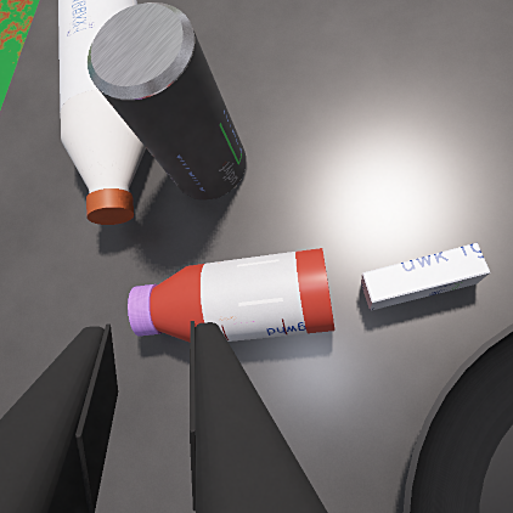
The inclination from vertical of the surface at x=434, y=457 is 50°.
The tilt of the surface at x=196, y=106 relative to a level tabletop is 90°.
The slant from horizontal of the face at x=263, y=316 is 39°.
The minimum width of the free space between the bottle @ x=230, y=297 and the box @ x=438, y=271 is 1.9 cm.
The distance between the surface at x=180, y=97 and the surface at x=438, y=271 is 16.0 cm.
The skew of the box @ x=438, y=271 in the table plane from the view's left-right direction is 14°.
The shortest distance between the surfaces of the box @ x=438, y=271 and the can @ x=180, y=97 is 10.2 cm.
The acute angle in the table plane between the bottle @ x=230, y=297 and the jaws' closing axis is 2°.
